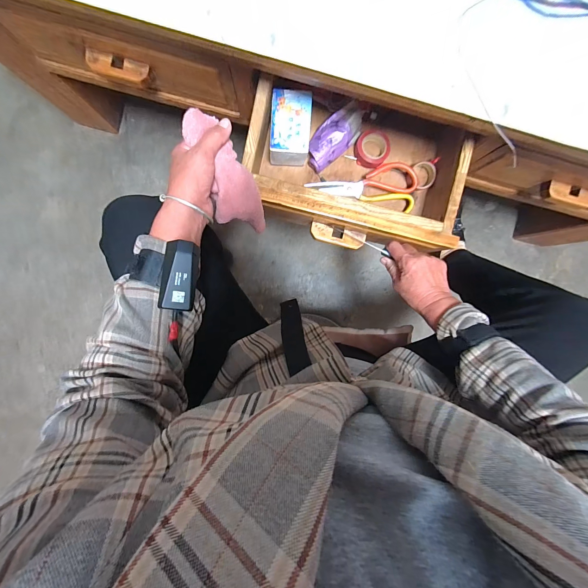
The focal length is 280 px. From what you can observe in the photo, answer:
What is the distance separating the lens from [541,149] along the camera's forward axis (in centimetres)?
41.4

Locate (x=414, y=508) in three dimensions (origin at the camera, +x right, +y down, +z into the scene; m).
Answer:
(0.066, 0.116, 0.152)

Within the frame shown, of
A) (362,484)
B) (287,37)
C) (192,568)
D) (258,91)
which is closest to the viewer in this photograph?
(192,568)

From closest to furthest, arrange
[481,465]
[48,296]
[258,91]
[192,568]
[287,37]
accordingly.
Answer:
[192,568], [481,465], [287,37], [258,91], [48,296]

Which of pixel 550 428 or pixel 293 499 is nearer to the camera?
pixel 293 499

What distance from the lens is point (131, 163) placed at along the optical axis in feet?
2.69

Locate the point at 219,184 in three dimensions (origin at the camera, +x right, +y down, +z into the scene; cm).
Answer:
(-9.4, -14.0, 35.6)

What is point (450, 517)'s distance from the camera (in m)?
0.15

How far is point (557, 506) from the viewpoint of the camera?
114mm

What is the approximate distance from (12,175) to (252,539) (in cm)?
113.1

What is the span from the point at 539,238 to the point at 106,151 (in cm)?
132.2

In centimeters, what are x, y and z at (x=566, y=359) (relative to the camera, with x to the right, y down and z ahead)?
(42.1, 10.1, 43.2)

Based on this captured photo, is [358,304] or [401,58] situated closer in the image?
[401,58]

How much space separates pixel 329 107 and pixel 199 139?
12.16 inches

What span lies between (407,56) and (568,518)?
461 millimetres

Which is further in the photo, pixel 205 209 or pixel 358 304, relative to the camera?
pixel 358 304

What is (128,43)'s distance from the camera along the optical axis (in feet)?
1.41

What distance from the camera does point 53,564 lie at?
0.11 m

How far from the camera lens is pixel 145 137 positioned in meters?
0.81

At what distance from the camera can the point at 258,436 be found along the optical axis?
13.4cm

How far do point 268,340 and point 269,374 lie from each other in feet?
0.17

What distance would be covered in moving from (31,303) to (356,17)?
3.327 feet

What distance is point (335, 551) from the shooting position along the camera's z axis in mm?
137
